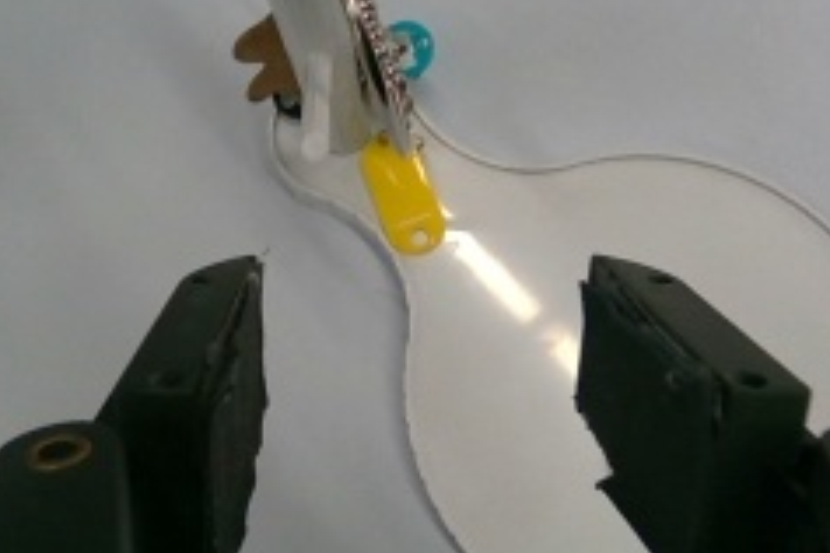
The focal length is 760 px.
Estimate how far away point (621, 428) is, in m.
0.09
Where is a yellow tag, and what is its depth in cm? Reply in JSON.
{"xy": [407, 211], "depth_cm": 27.1}
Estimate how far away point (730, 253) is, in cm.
26.6
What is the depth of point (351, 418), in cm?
27.9
